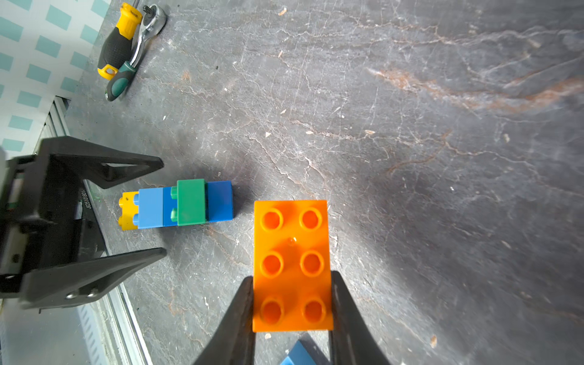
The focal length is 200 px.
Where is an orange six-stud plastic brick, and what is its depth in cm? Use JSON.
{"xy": [290, 240], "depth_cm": 8.7}
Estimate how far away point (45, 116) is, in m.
0.48
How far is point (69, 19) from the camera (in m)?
0.42
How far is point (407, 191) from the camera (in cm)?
13.7
